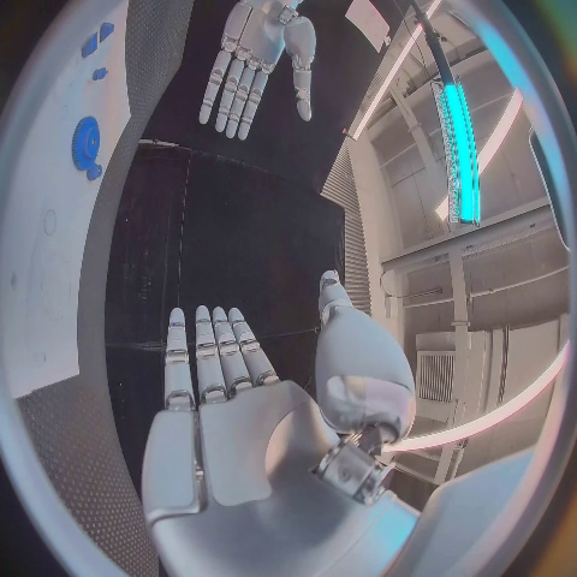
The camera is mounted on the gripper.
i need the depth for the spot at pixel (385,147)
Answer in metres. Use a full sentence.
Seen from the camera, the spot at pixel (385,147) lies at a depth of 2.091 m.
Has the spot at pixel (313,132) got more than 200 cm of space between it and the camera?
No.
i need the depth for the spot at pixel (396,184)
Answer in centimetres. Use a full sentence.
The depth of the spot at pixel (396,184) is 206.6 cm.
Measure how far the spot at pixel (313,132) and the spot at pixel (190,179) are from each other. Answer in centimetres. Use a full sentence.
As the crow flies, the spot at pixel (313,132) to the spot at pixel (190,179) is 72.1 cm.
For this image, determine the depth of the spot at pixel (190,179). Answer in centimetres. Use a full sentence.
The spot at pixel (190,179) sits 62.6 cm from the camera.
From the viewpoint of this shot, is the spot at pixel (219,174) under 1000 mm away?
Yes.
